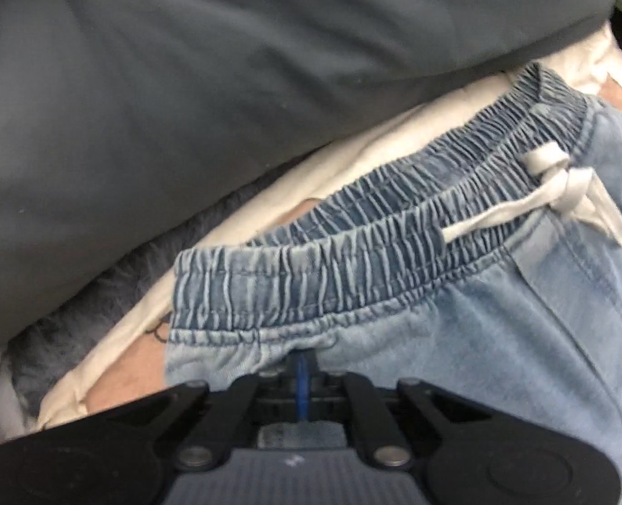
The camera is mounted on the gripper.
distant one of pixel column 210, row 230, pixel column 207, row 123: pixel column 210, row 230
distant one of pixel column 181, row 27, pixel column 532, row 252: pixel column 532, row 252
distant one of pixel column 491, row 306, pixel column 19, row 172: pixel column 491, row 306
est. distance pixel column 187, row 115 to pixel column 491, row 306: 16.1 cm
lens-to-pixel column 187, row 115 distance: 12.5 cm
